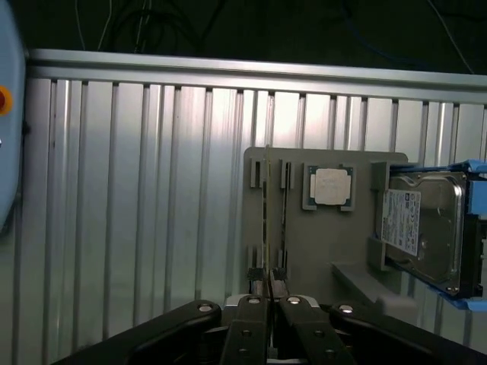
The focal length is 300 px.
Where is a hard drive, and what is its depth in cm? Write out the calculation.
Pixel: (434, 232)
Endpoints: (429, 284), (433, 169)
Size in pixels = √((433 - 429)² + (284 - 169)²) = 115 px
Real size ≈ 10.3 cm
Distance from the camera = focal length × real size / size in pixels = 300 × 10.3 / 115 = 26.9 cm
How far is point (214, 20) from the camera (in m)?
1.188
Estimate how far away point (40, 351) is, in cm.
38.8
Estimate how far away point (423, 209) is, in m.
0.275
